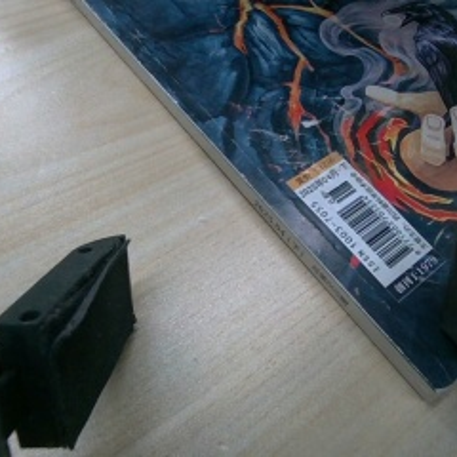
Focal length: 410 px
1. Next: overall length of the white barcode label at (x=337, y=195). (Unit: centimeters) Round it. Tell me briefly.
around 4 cm
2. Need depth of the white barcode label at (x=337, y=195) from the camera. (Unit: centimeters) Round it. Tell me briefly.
Estimated at 12 cm.
